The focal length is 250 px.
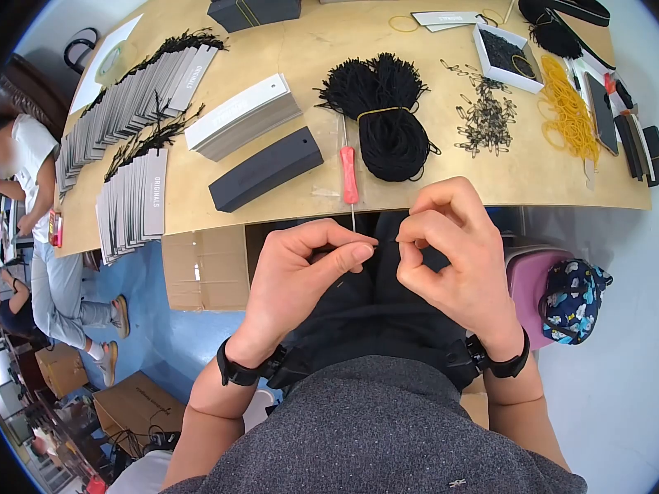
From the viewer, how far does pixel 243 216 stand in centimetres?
29.0

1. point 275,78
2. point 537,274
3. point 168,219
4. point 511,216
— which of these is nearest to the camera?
point 275,78

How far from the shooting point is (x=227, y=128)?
242 mm

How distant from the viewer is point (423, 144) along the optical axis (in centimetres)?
22.9

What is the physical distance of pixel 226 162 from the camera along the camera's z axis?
0.952 ft

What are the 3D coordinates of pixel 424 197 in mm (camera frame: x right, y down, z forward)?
(71, -37, 179)

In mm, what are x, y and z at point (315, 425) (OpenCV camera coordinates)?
(-16, 165, 192)

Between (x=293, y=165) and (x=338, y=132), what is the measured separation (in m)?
0.07

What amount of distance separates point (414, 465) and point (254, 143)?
0.37 metres

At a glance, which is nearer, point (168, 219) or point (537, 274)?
point (168, 219)

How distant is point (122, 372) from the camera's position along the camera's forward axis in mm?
1102

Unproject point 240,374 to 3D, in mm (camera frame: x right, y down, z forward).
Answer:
(-95, 132, 229)

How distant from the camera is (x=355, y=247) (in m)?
0.20

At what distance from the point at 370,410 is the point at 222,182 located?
0.936 ft

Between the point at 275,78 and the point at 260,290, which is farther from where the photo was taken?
the point at 275,78

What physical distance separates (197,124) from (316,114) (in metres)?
0.14

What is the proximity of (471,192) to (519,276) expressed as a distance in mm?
509

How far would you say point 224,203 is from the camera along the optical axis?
0.25 meters

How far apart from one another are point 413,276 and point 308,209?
0.473ft

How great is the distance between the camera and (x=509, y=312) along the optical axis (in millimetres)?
172

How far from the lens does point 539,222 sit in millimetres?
710

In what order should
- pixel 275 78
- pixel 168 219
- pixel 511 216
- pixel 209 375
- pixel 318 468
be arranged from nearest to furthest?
pixel 318 468 < pixel 275 78 < pixel 209 375 < pixel 168 219 < pixel 511 216

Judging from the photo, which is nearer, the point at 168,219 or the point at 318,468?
the point at 318,468
